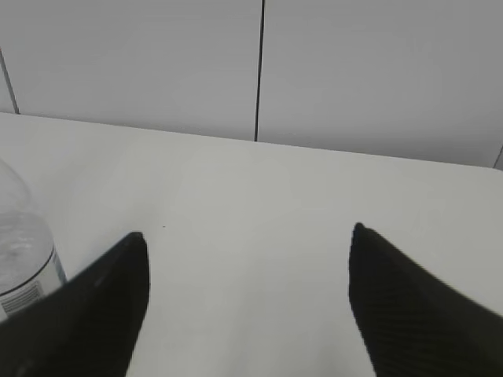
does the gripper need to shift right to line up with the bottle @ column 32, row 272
no
